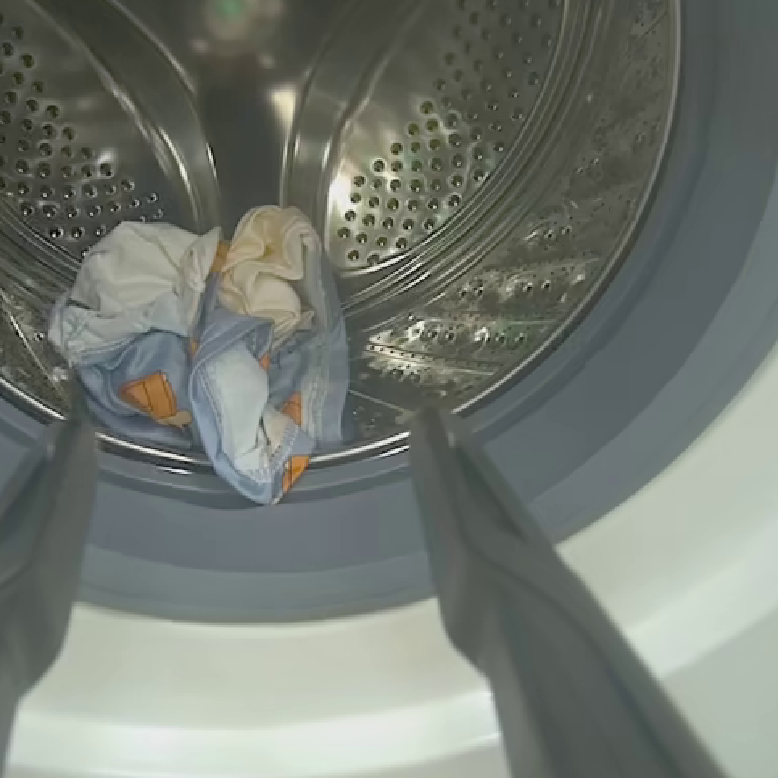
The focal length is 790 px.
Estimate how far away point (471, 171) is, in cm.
55.3
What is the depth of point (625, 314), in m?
0.28
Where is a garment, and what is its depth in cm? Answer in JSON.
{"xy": [206, 356], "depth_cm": 36.7}
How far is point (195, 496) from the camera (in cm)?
33.5
